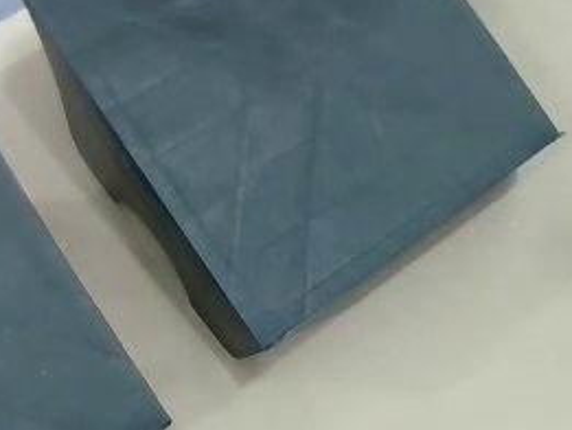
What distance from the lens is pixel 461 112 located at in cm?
42.8

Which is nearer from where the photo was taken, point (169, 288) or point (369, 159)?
point (369, 159)

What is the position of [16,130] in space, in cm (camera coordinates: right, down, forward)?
(-16.9, -5.5, 47.9)

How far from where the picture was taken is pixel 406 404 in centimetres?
42.8

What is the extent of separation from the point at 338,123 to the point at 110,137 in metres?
0.117

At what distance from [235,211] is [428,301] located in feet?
0.447

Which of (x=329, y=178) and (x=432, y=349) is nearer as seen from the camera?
(x=329, y=178)

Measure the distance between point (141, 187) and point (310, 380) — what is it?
14.1 centimetres

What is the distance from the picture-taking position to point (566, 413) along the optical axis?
0.431 metres

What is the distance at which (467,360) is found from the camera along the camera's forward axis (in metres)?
0.441

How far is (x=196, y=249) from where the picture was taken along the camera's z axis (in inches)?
14.95

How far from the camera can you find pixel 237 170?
393 mm

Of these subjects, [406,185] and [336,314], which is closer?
[406,185]

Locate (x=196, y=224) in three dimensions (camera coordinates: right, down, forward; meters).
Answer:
(-0.043, 0.004, 0.382)

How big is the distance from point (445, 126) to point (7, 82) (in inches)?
11.00

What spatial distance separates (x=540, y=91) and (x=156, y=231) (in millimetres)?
280

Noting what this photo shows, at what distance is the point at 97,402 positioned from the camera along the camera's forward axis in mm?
353

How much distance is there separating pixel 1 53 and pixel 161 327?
220 millimetres

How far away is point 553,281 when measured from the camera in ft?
1.524

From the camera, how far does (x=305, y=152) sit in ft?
1.323

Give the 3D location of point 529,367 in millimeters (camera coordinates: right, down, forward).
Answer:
(142, 87, 442)
